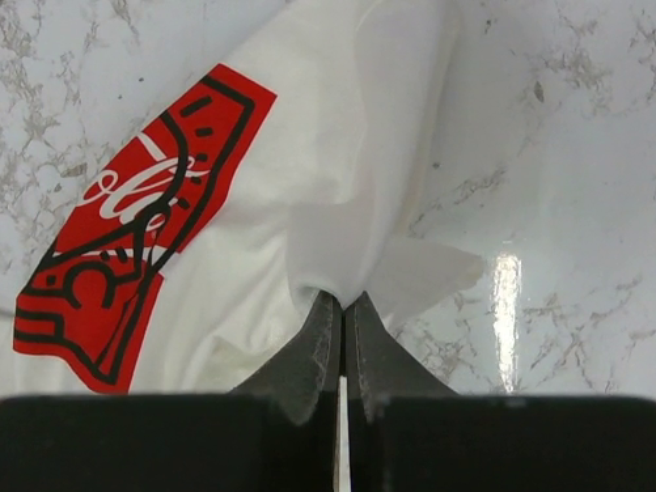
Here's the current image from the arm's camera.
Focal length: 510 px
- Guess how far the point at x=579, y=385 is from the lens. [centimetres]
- 33.4 centimetres
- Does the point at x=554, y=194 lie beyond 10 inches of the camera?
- Yes
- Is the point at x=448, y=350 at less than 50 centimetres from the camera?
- Yes
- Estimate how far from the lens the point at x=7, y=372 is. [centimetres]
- 44.5 centimetres
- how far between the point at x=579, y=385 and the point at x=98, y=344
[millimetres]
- 344 millimetres
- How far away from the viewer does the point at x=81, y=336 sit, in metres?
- 0.396 metres
